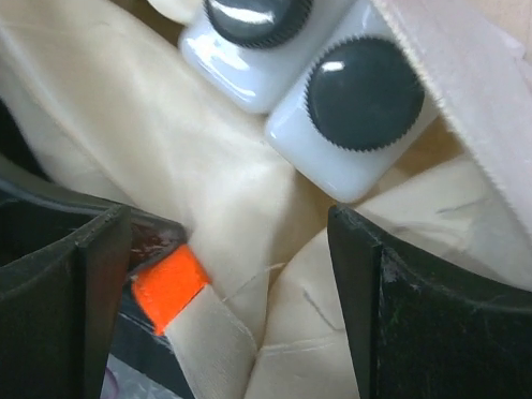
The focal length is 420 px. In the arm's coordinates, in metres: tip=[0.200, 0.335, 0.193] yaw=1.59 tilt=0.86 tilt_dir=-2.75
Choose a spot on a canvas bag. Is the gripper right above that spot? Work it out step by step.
Canvas bag: pixel (217, 179)
Going straight down, the gripper lands at: (272, 192)
Error right in the image ≈ -0.029 m
Error up in the image ≈ 0.006 m
Image right, in the arm's axes = (cos(yaw), sin(yaw)) = (cos(1.59), sin(1.59)) = (-0.019, 1.000)
Image up, in the arm's axes = (-sin(yaw), cos(yaw)) = (-1.000, -0.019)
Move = error right × image right + error up × image up = -0.029 × (-0.019, 1.000) + 0.006 × (-1.000, -0.019) = (-0.005, -0.029) m
Goal = tip + move = (0.200, 0.335) + (-0.005, -0.029) = (0.195, 0.306) m
Distance to move = √((-0.005)² + (-0.029)²) = 0.029 m
Lined up (within 0.02 m)? 0.029 ≥ 0.02, so no
